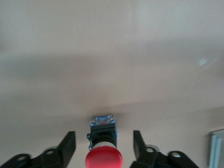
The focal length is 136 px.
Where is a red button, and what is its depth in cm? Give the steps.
Pixel: (104, 159)
Edges: (86, 156), (122, 156)
Apparent size = 122 - 86 = 36 px
Real size ≈ 3.8 cm
Distance from the camera = focal length * real size / apparent size = 136 * 3.8 / 36 = 14.4 cm
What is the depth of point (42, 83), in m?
0.177
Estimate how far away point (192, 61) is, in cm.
19.2
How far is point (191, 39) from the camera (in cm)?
18.2
